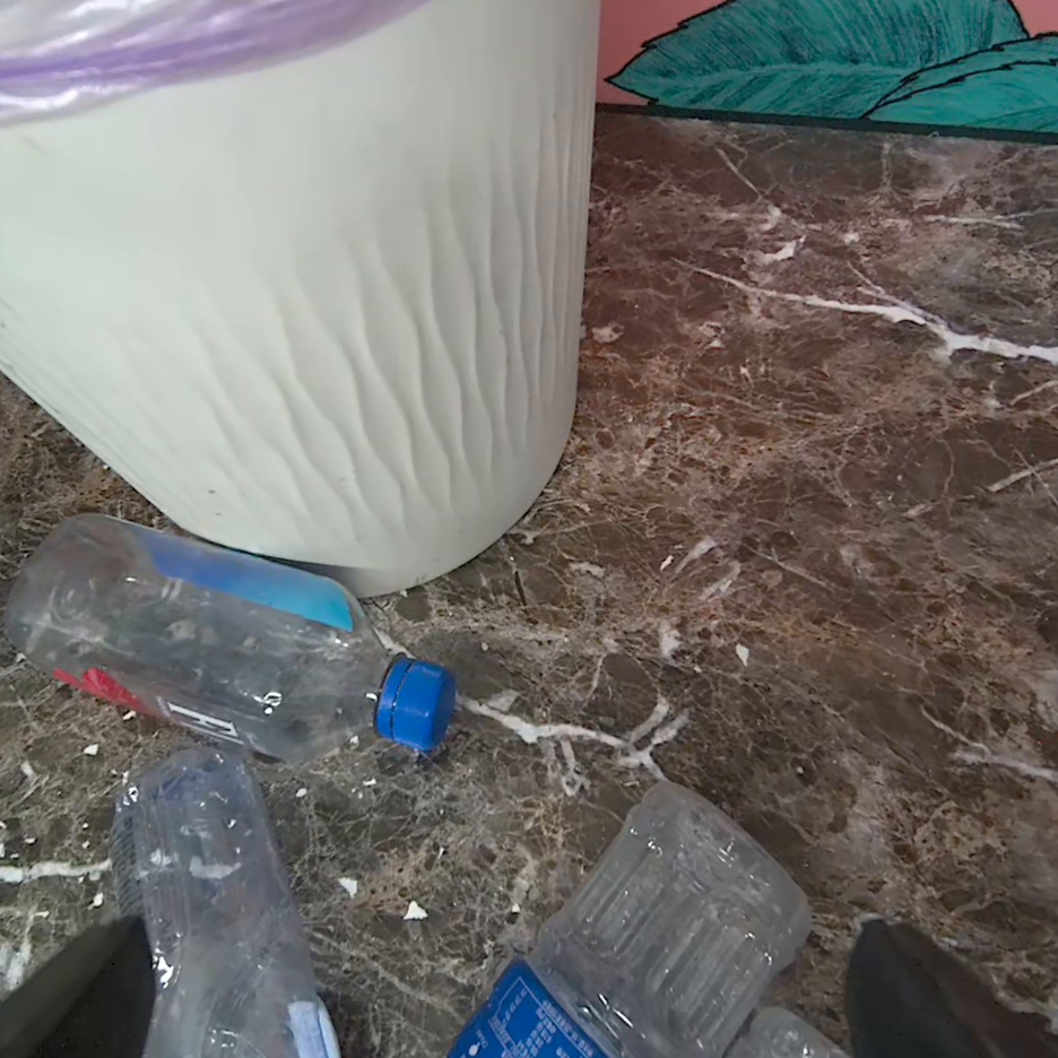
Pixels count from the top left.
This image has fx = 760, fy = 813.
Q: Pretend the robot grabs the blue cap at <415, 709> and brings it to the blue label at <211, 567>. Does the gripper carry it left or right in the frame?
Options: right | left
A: left
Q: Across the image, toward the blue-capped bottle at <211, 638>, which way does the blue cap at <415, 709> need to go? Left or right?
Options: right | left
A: left
